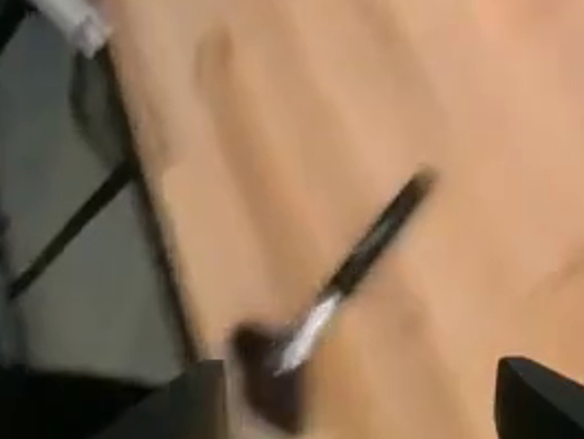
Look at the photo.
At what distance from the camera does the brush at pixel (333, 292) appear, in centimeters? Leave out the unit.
34.1
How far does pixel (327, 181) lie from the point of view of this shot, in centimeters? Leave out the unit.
36.1
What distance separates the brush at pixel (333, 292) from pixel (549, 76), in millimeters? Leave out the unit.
134
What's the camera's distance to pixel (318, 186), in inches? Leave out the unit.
14.3
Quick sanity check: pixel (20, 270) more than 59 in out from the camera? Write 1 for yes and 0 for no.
1
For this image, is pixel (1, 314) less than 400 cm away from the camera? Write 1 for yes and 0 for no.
1
